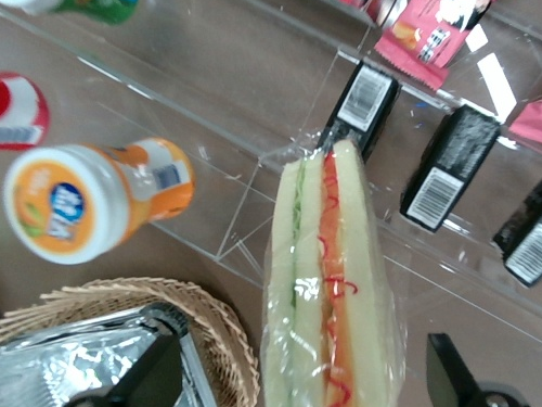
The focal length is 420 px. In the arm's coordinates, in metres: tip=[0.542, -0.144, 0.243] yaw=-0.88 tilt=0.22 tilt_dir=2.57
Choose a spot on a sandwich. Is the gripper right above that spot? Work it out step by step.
Sandwich: pixel (327, 297)
Spot straight below the gripper: (323, 307)
Offset right in the image ≈ 0.001 m
Offset up in the image ≈ 0.003 m
Image right, in the arm's axes = (cos(yaw), sin(yaw)) = (cos(-0.88), sin(-0.88)) = (0.637, -0.771)
Image up, in the arm's axes = (-sin(yaw), cos(yaw)) = (0.771, 0.637)
Move = offset right × image right + offset up × image up = 0.001 × (0.637, -0.771) + 0.003 × (0.771, 0.637) = (0.003, 0.001) m
New position = tip + move = (0.542, -0.144) + (0.003, 0.001) = (0.545, -0.143) m
Length of the move = √(0.003² + 0.001²) = 0.003 m
Lined up (within 0.02 m)? 0.003 < 0.02, so yes
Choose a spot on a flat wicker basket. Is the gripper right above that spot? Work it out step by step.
Flat wicker basket: pixel (216, 346)
Spot straight below the gripper: (323, 307)
Offset right in the image ≈ -0.155 m
Offset up in the image ≈ -0.138 m
Image right, in the arm's axes = (cos(yaw), sin(yaw)) = (cos(-0.88), sin(-0.88)) = (0.637, -0.771)
Image up, in the arm's axes = (-sin(yaw), cos(yaw)) = (0.771, 0.637)
Move = offset right × image right + offset up × image up = -0.155 × (0.637, -0.771) + (-0.138) × (0.771, 0.637) = (-0.205, 0.032) m
New position = tip + move = (0.542, -0.144) + (-0.205, 0.032) = (0.337, -0.112) m
Length of the move = √((-0.205)² + 0.032²) = 0.207 m
Lined up (within 0.02 m)? 0.207 ≥ 0.02, so no
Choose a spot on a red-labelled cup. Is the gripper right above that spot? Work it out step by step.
Red-labelled cup: pixel (10, 113)
Spot straight below the gripper: (323, 307)
Offset right in the image ≈ -0.201 m
Offset up in the image ≈ 0.087 m
Image right, in the arm's axes = (cos(yaw), sin(yaw)) = (cos(-0.88), sin(-0.88)) = (0.637, -0.771)
Image up, in the arm's axes = (-sin(yaw), cos(yaw)) = (0.771, 0.637)
Move = offset right × image right + offset up × image up = -0.201 × (0.637, -0.771) + 0.087 × (0.771, 0.637) = (-0.061, 0.210) m
New position = tip + move = (0.542, -0.144) + (-0.061, 0.210) = (0.481, 0.066) m
Length of the move = √((-0.061)² + 0.210²) = 0.219 m
Lined up (within 0.02 m)? 0.219 ≥ 0.02, so no
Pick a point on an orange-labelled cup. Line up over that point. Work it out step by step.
Orange-labelled cup: pixel (97, 200)
Spot straight below the gripper: (323, 307)
Offset right in the image ≈ -0.101 m
Offset up in the image ≈ 0.047 m
Image right, in the arm's axes = (cos(yaw), sin(yaw)) = (cos(-0.88), sin(-0.88)) = (0.637, -0.771)
Image up, in the arm's axes = (-sin(yaw), cos(yaw)) = (0.771, 0.637)
Move = offset right × image right + offset up × image up = -0.101 × (0.637, -0.771) + 0.047 × (0.771, 0.637) = (-0.028, 0.108) m
New position = tip + move = (0.542, -0.144) + (-0.028, 0.108) = (0.514, -0.036) m
Length of the move = √((-0.028)² + 0.108²) = 0.112 m
Already lined up (within 0.02 m)? 0.112 ≥ 0.02, so no
